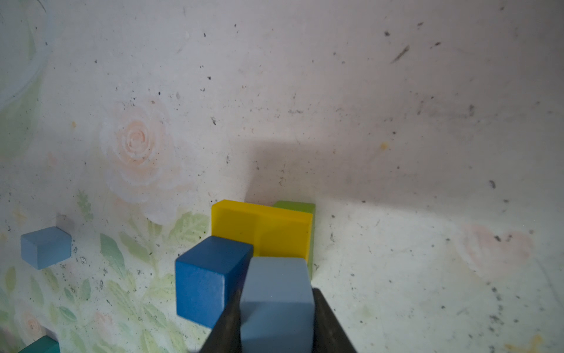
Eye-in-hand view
**gripper aperture needed for the dark blue cube at (210, 278)?**
About 3 centimeters.

**What's the z-distance of the dark blue cube at (210, 278) from the camera?**
About 9 centimeters.

**From where this photo was taken, how far away is the light blue cube at (276, 281)?**
About 8 centimeters.

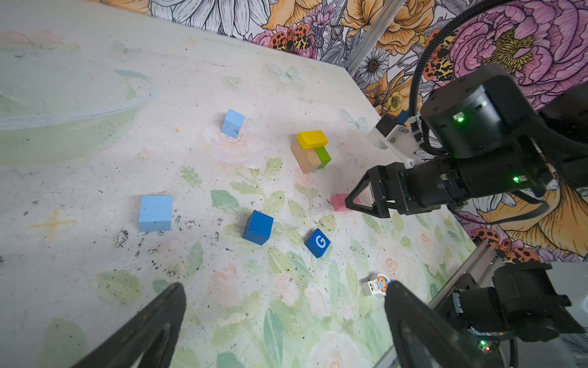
**What's the z-distance of the tower from the camera?**
About 41 centimeters.

**From where this photo was taken, how far away is the light blue cubes?**
About 23 centimeters.

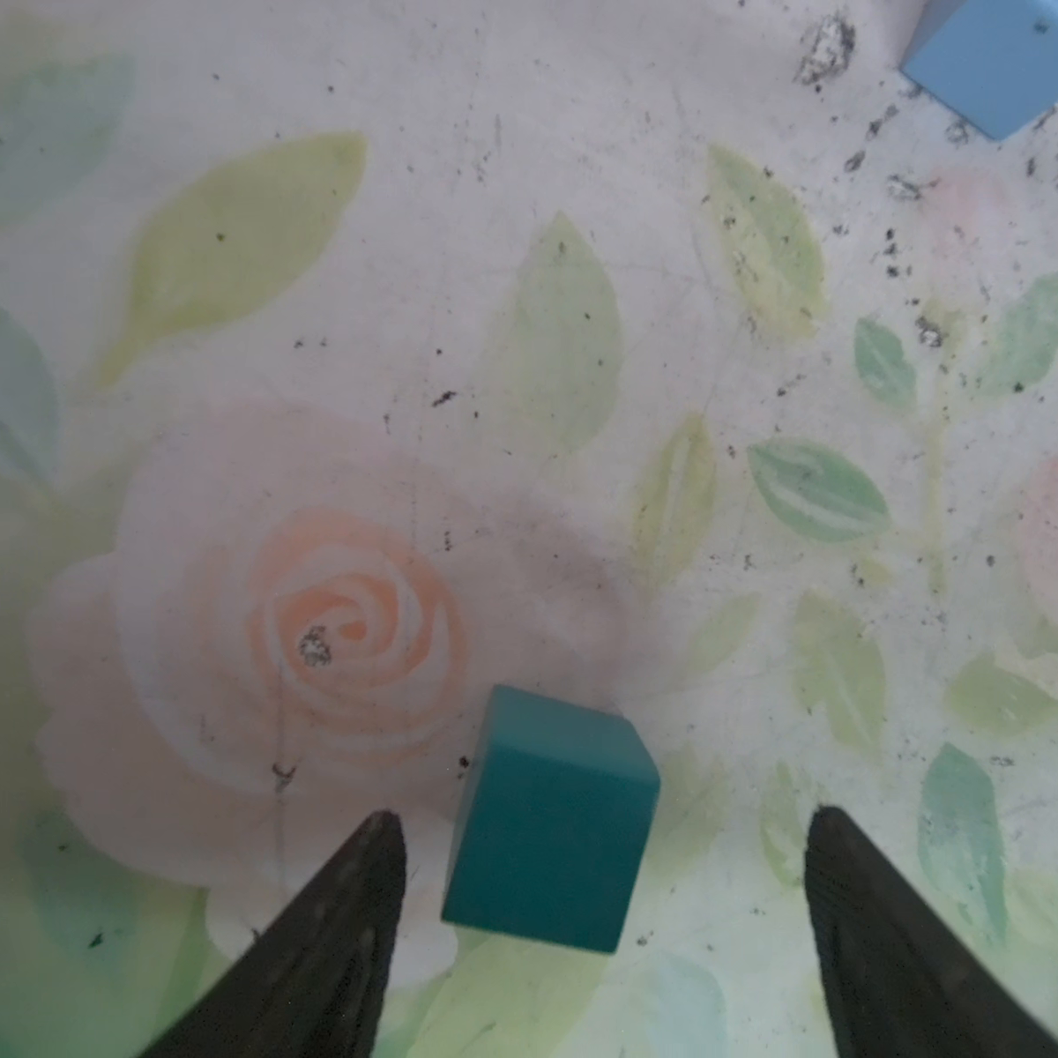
**What's the z-distance of the teal block from the camera?**
About 10 centimeters.

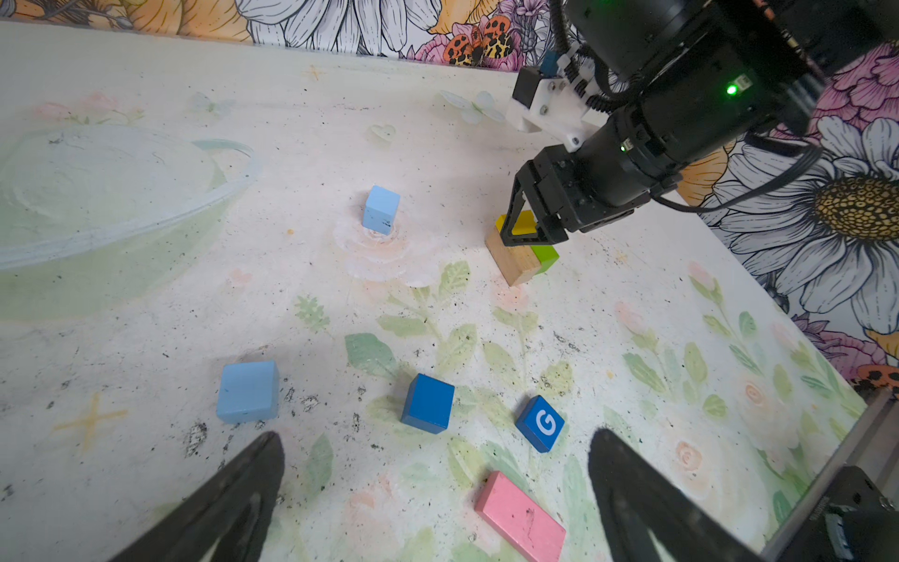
**What's the z-distance of the pink block from the camera?**
About 23 centimeters.

